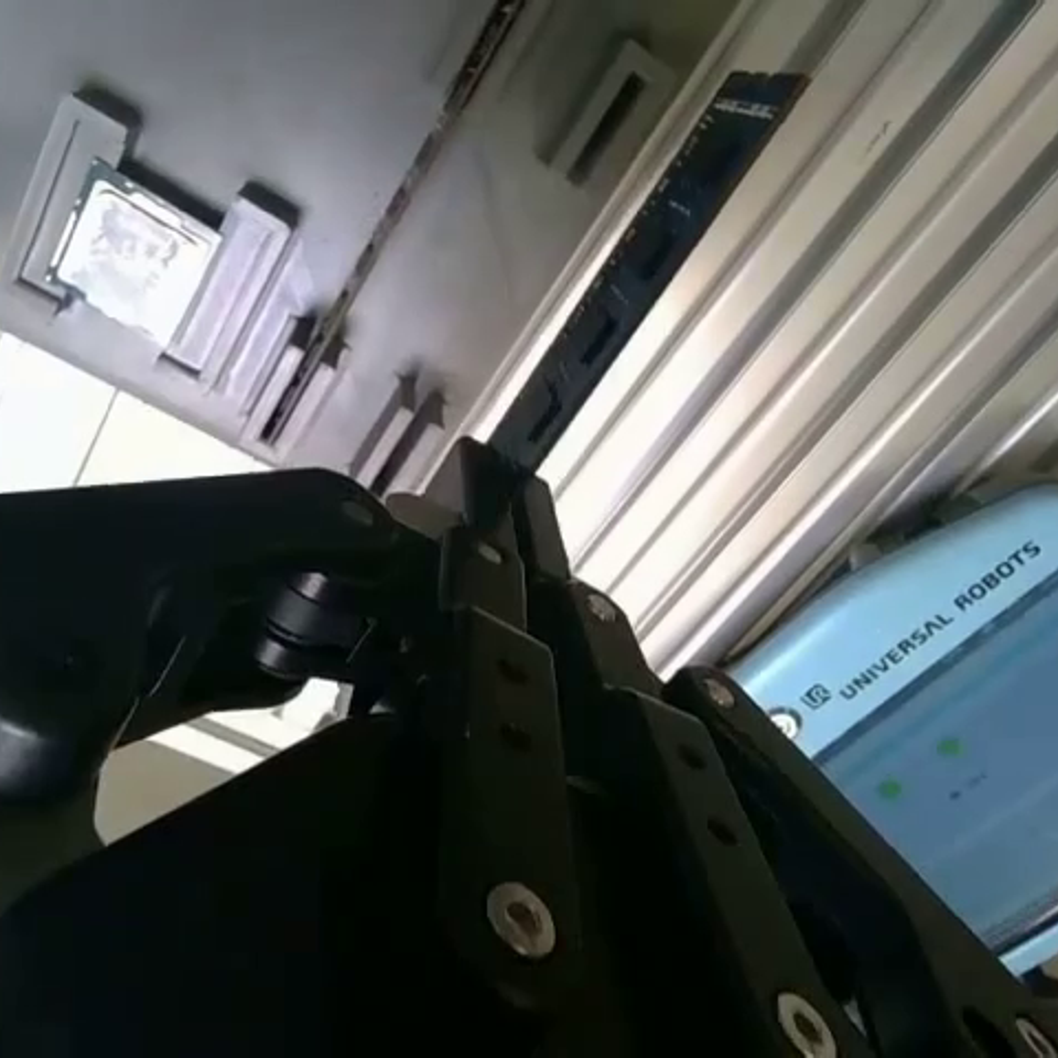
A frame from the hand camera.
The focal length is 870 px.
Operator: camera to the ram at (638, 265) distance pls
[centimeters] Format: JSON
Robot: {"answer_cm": 13.7}
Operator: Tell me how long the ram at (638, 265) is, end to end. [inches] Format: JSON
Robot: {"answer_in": 2.8}
